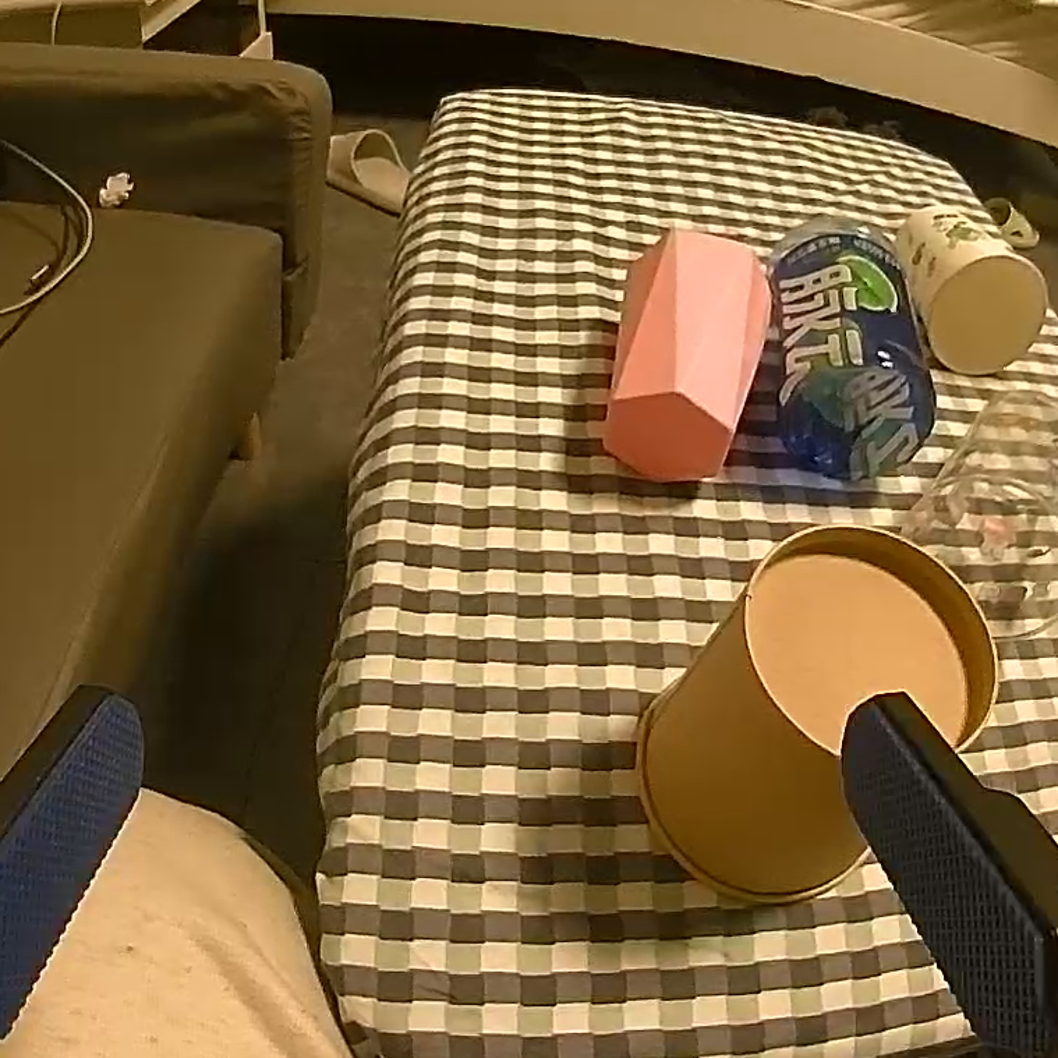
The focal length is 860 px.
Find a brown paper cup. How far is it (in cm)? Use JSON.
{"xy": [802, 728], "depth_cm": 17.7}
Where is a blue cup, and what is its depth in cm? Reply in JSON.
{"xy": [851, 365], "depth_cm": 30.4}
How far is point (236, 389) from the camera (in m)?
0.768
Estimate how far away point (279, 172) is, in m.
0.790
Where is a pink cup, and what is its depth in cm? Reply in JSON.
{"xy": [683, 372], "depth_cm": 30.9}
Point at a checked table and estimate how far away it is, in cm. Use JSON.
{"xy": [523, 616], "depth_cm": 29.5}
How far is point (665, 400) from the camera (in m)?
0.308
